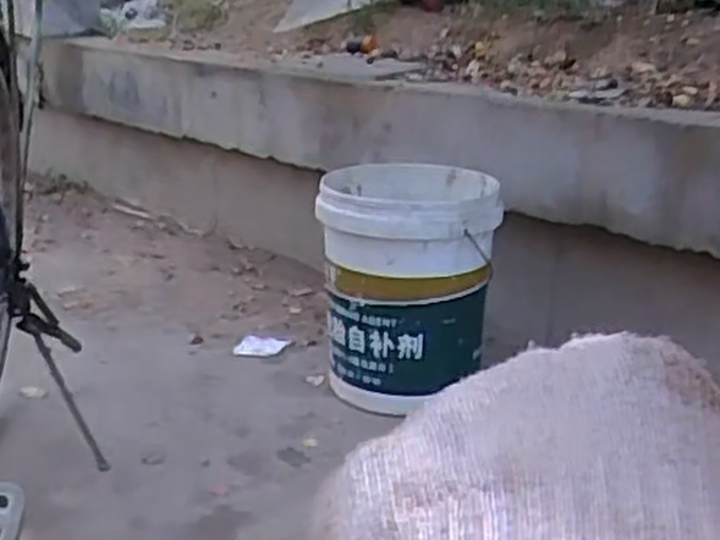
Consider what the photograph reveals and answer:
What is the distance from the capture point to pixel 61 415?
1428 millimetres

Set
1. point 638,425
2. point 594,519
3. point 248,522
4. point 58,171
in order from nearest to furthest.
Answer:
1. point 594,519
2. point 638,425
3. point 248,522
4. point 58,171

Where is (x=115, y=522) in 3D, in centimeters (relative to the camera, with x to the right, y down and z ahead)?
(-31.7, 32.8, 119.9)

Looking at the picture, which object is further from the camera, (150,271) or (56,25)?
(56,25)

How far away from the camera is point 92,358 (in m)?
1.613

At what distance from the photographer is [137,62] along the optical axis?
222.1 cm

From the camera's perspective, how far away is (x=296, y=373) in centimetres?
159.1

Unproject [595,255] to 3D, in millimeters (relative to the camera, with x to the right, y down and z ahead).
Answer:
(390, -23, 1489)

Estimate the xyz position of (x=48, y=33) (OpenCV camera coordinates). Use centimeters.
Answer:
(-87.4, -66.4, 260.2)

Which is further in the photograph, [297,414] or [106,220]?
[106,220]

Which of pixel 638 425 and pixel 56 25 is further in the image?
pixel 56 25

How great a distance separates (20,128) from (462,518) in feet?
4.425

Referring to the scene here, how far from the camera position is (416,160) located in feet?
5.227

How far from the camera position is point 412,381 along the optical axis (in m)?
1.419

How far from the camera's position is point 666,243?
140.7cm

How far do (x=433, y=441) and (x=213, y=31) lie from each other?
2501mm

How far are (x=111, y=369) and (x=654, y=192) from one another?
94.7 cm

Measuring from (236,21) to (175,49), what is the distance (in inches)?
10.39

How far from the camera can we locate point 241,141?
2.061 meters

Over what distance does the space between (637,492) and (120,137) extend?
2.334 metres

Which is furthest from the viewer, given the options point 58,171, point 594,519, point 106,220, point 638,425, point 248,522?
point 58,171

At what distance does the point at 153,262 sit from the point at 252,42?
678 millimetres

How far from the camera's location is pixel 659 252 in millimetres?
1441
